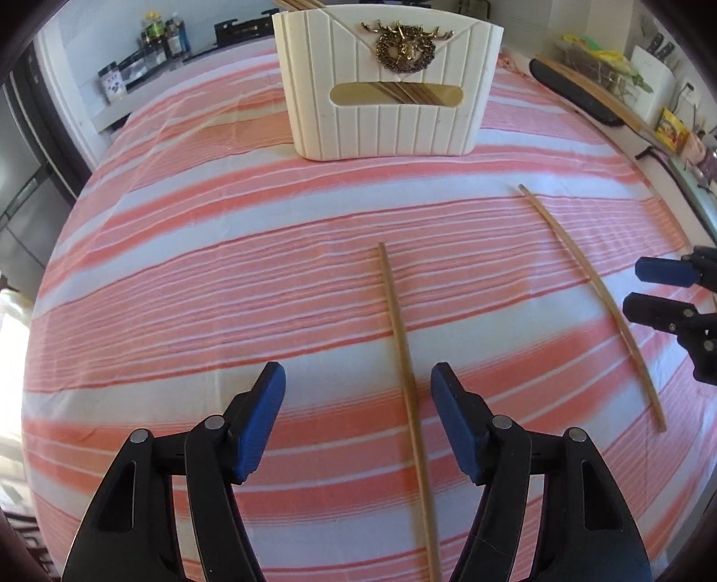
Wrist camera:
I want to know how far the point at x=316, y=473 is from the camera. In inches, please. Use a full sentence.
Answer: Looking through the camera, the point at x=316, y=473 is about 4.1 in away.
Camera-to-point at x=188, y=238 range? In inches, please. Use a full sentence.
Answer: Seen from the camera, the point at x=188, y=238 lies at a depth of 6.5 in.
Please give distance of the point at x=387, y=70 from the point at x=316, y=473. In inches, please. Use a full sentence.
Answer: The 3D distance between the point at x=387, y=70 and the point at x=316, y=473 comes to 9.0 in.
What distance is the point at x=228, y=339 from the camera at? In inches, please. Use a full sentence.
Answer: In this image, the depth of the point at x=228, y=339 is roughly 5.2 in.
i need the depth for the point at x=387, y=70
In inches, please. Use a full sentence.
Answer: From where the picture was taken, the point at x=387, y=70 is about 5.3 in away.
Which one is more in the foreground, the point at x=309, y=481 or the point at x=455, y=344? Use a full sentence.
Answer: From the camera's viewpoint, the closer of the point at x=309, y=481 and the point at x=455, y=344 is the point at x=309, y=481.
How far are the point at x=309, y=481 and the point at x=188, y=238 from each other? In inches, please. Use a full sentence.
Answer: A string stretched from the point at x=309, y=481 to the point at x=188, y=238 would measure 6.6 in.
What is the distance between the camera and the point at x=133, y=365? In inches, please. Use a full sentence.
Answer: Looking through the camera, the point at x=133, y=365 is about 4.9 in away.
